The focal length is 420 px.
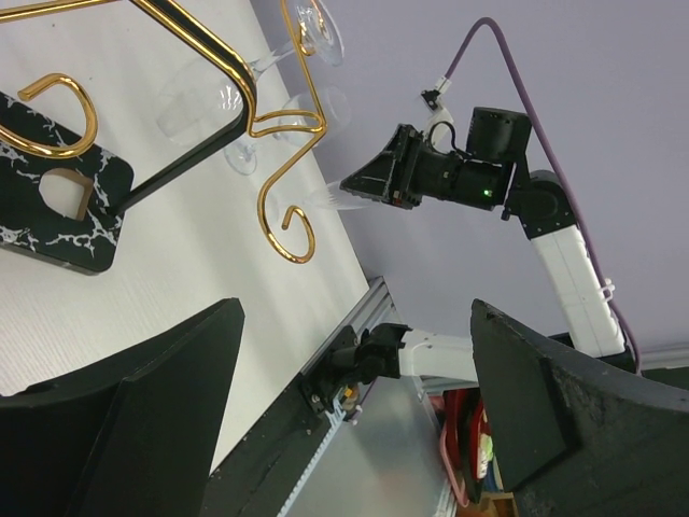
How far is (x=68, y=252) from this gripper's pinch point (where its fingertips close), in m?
0.376

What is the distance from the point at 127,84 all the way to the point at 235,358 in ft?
1.727

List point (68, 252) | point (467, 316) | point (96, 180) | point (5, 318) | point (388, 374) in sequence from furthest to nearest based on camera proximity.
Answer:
point (467, 316) → point (388, 374) → point (96, 180) → point (68, 252) → point (5, 318)

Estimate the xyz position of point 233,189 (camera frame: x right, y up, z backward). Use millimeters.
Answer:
(-181, 108, -650)

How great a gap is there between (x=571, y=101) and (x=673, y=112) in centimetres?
15.1

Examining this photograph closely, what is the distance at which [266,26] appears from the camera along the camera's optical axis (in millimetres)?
852

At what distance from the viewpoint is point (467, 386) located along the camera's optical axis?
0.990 meters

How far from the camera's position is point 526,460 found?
0.318 feet

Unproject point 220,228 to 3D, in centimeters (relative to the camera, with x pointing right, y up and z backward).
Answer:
(-18.7, 4.4, -60.6)

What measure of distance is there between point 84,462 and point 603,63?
84.6cm

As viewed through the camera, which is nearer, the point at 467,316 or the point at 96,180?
the point at 96,180

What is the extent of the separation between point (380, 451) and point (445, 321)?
33.1cm

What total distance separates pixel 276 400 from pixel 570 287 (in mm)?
427

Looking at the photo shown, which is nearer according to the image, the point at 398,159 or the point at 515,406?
the point at 515,406

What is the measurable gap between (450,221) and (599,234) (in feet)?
0.912

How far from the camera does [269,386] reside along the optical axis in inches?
24.14

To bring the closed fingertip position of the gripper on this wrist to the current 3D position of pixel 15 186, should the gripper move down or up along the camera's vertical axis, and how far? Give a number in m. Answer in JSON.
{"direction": "up", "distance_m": 0.085}

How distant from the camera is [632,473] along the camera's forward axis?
0.200ft

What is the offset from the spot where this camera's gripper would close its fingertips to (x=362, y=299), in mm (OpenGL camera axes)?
(25, -68, -750)

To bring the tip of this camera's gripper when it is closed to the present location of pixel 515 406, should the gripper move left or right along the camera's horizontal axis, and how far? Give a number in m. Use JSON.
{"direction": "right", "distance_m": 0.040}

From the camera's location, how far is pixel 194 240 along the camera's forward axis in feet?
1.840

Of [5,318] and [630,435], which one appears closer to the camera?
[630,435]

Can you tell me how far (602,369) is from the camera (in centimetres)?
8.6

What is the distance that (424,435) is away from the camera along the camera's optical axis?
3.237 feet

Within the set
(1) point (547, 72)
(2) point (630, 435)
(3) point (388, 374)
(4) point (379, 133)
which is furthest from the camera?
(4) point (379, 133)

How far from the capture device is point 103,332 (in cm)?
43.1

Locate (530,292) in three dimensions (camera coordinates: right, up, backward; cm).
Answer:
(37.6, -6.9, -87.6)
